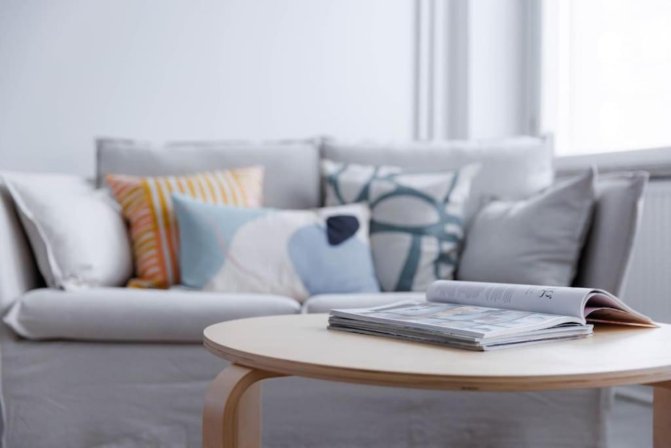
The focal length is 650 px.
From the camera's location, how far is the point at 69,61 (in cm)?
253

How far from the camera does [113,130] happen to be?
8.46 feet

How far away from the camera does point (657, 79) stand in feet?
7.54

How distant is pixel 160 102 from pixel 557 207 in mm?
1663

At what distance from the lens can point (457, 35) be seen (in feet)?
9.86

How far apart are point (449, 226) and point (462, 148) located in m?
0.33

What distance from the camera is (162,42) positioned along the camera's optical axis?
8.63 feet

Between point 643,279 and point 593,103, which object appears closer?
point 643,279

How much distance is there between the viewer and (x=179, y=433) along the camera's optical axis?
155cm

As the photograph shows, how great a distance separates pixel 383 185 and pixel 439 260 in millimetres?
287

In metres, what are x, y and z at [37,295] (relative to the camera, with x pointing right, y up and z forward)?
(-0.73, -0.18, 1.59)

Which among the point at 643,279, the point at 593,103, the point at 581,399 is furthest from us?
the point at 593,103

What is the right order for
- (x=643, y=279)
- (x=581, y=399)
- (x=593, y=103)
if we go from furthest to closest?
(x=593, y=103) > (x=643, y=279) > (x=581, y=399)

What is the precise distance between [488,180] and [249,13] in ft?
4.34

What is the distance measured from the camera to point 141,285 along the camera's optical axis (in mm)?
1841

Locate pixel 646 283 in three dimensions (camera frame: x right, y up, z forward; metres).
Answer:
(1.03, -0.19, 2.14)

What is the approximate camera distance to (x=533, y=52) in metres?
2.96

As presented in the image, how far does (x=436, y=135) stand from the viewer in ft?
9.75

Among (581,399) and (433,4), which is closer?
(581,399)

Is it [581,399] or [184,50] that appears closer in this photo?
[581,399]

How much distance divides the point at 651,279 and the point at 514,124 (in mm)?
1097

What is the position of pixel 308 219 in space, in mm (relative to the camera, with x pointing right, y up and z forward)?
(-76, 13, 1867)

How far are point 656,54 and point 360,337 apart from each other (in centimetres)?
193
